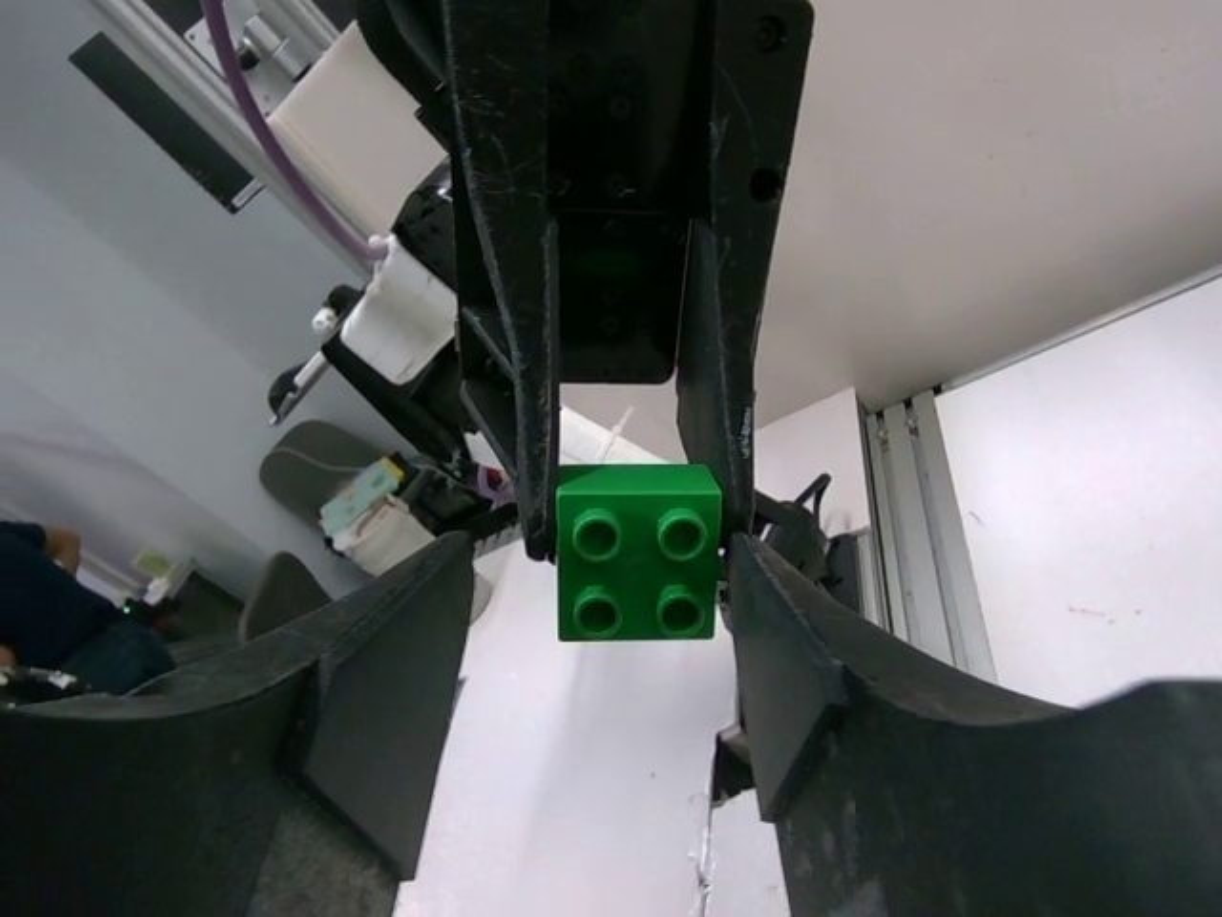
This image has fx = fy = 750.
the green brick at pixel column 638, row 526 how wide
[inches] Answer: 1.2 in
How far back from the lens is the green brick at pixel column 638, row 526 in inches? Answer: 5.6 in
